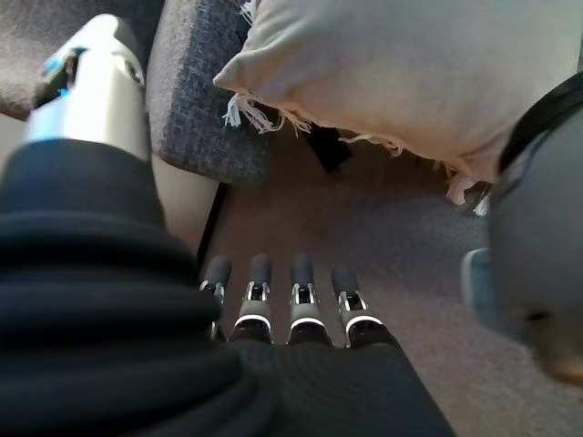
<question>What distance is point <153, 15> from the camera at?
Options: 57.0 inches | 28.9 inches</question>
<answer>28.9 inches</answer>
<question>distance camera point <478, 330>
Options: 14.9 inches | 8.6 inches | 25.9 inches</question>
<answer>14.9 inches</answer>
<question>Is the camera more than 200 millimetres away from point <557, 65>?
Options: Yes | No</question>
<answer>Yes</answer>
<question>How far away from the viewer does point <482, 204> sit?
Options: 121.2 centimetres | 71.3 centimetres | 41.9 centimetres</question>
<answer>41.9 centimetres</answer>
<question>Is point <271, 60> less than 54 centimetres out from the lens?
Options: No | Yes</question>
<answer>Yes</answer>
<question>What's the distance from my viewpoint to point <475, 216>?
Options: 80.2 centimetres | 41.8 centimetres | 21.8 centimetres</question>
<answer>41.8 centimetres</answer>
